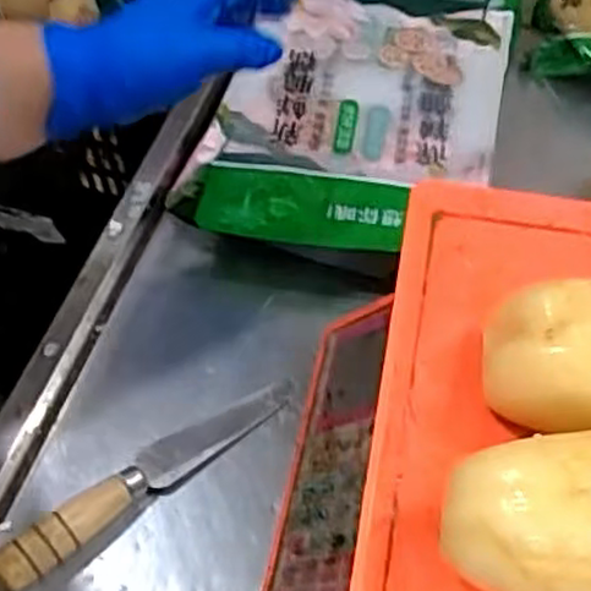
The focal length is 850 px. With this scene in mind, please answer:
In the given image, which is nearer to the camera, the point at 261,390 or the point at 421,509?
the point at 421,509

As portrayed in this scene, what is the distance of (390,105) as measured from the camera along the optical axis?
2.193ft

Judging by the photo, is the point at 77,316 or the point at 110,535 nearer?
the point at 110,535

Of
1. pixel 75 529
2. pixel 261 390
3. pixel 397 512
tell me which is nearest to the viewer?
pixel 397 512

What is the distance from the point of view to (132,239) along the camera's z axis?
0.63m

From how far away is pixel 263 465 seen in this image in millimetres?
536

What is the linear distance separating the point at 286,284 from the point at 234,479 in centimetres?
15.9

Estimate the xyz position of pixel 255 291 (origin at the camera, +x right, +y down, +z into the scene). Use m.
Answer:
(-0.029, -0.001, 0.624)

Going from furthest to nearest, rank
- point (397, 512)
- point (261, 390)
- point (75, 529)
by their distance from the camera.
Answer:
point (261, 390) > point (75, 529) > point (397, 512)

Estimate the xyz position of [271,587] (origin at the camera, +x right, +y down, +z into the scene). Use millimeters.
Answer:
(-13, 159, 448)

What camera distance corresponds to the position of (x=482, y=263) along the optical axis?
478 millimetres

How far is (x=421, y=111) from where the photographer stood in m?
0.67

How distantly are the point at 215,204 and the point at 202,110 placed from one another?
0.357 feet

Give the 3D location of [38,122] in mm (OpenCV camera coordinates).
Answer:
(-137, -91, 474)

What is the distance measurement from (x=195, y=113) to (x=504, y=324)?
1.174 ft

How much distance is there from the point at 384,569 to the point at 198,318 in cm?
28.4

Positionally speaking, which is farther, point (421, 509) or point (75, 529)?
point (75, 529)

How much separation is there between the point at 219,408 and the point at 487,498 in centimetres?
26.5

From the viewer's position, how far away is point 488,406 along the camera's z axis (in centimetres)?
41.1

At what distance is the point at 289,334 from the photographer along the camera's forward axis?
59.4 cm

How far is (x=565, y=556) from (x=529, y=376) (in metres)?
0.10

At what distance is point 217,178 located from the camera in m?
0.62

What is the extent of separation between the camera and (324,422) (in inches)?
19.61
